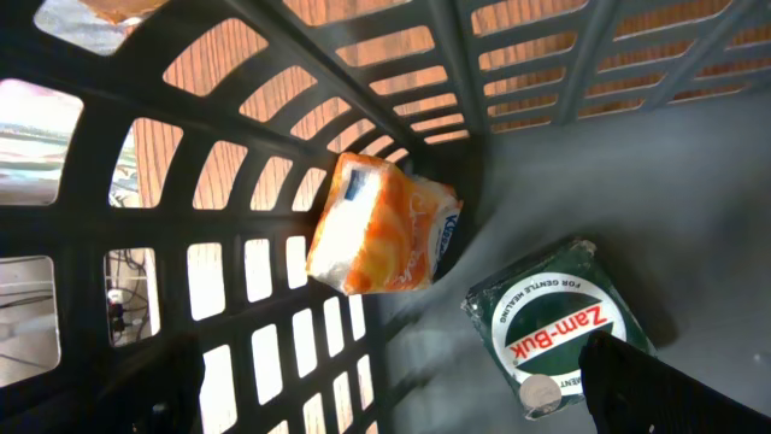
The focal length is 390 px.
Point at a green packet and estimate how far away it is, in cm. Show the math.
Position in the image: (549, 300)
Endpoints: (495, 361), (616, 291)
Size in pixels = sqrt((616 - 495)^2 + (361 - 291)^2) = 140 px
Actual size: about 6.1 cm
Distance = focal length * actual size / size in pixels = 390 * 6.1 / 140 = 17.0 cm
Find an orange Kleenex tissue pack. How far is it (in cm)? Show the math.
Position in the image: (389, 217)
Endpoints: (363, 293), (403, 174)
Size in pixels = sqrt((403 - 363)^2 + (293 - 174)^2) = 126 px
Actual size: about 4.9 cm
Distance = focal length * actual size / size in pixels = 390 * 4.9 / 126 = 15.2 cm
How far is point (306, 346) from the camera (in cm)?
15.7
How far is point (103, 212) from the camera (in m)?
0.084
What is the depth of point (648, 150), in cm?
17.9
